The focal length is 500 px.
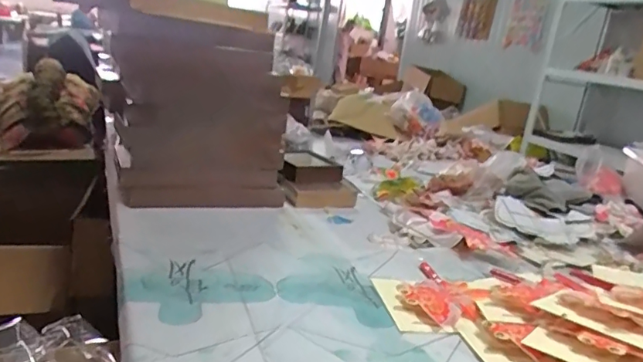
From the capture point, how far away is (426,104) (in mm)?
2377

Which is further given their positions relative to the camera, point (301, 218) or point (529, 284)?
point (301, 218)

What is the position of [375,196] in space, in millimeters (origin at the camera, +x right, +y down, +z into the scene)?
(153, 44, 1433)

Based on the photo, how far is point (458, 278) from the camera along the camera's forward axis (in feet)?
3.21

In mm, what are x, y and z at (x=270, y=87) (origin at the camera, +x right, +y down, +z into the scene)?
(-122, -221, 1185)

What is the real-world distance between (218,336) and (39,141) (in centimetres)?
158.5

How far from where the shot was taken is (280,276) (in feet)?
2.87

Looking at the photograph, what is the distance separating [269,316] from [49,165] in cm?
130.1

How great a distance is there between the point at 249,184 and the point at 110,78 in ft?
1.62

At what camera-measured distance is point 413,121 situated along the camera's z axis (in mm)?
2339

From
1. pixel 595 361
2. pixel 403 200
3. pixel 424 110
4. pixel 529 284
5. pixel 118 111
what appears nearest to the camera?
pixel 595 361

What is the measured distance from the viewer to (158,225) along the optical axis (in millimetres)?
1020

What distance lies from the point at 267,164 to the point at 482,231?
529mm

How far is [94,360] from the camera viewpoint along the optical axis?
27.74 inches

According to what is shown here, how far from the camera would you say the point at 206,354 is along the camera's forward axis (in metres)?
0.64

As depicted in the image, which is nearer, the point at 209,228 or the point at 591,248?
the point at 209,228

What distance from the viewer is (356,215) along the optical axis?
1.29 metres

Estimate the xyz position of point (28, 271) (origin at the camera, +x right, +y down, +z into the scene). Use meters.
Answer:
(-0.815, 0.251, 1.384)

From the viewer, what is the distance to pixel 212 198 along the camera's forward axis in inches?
46.10

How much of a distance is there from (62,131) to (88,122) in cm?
12.9

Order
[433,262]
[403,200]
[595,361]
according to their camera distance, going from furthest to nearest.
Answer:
1. [403,200]
2. [433,262]
3. [595,361]

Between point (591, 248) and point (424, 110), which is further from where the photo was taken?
point (424, 110)

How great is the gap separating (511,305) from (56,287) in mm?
1227
